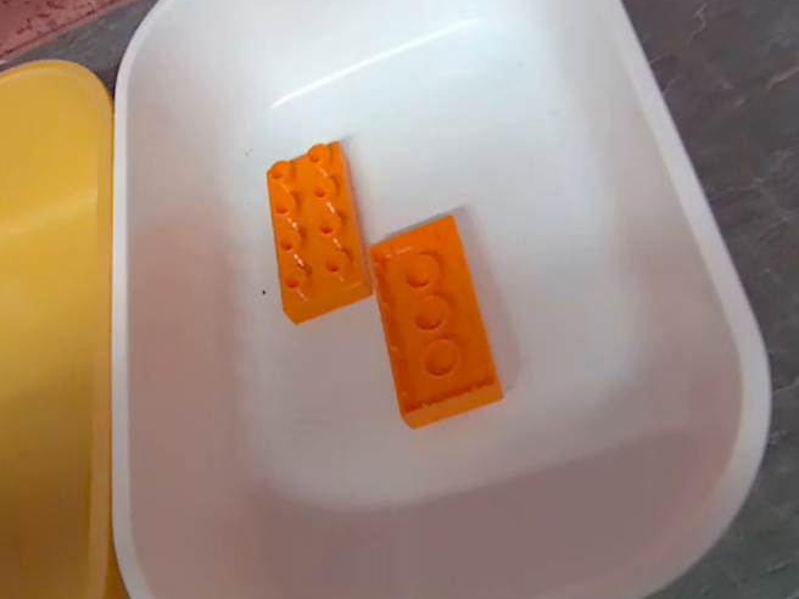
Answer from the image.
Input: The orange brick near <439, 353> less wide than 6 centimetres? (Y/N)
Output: Y
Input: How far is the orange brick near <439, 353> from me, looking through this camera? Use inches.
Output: approx. 10.3 inches
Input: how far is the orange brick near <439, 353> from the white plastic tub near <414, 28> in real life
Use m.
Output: approx. 0.138 metres
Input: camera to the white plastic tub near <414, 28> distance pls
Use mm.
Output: approx. 327 millimetres
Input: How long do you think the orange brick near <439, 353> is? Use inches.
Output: approx. 2.5 inches
